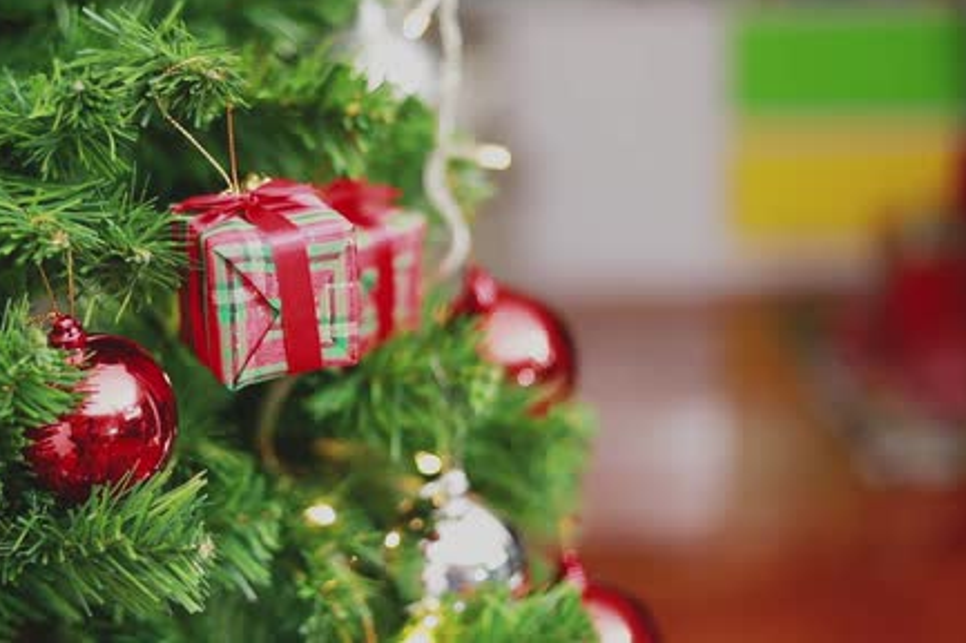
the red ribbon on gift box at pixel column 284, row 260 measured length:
6.0 centimetres.
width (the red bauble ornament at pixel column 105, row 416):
5.1 centimetres.
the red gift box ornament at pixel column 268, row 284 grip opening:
5.6 centimetres.
